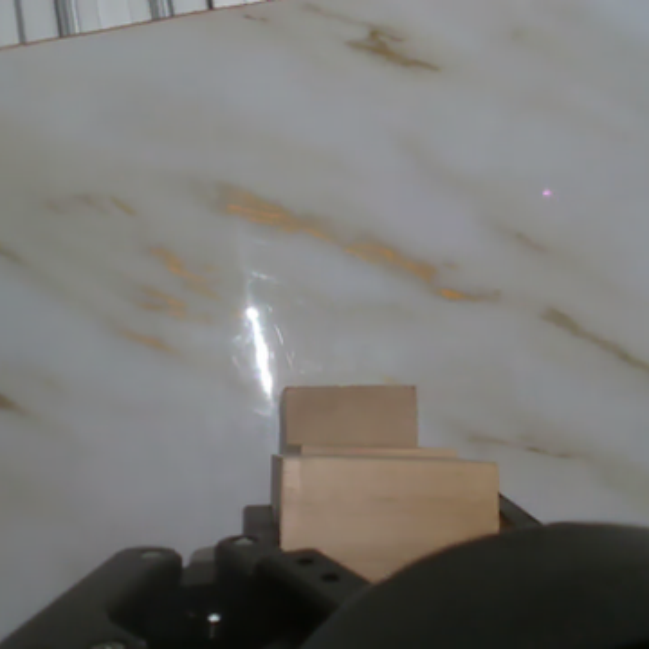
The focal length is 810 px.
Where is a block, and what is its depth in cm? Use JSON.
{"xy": [339, 415], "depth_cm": 29.5}
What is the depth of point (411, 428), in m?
0.29
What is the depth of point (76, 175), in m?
0.37
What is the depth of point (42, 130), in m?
0.37
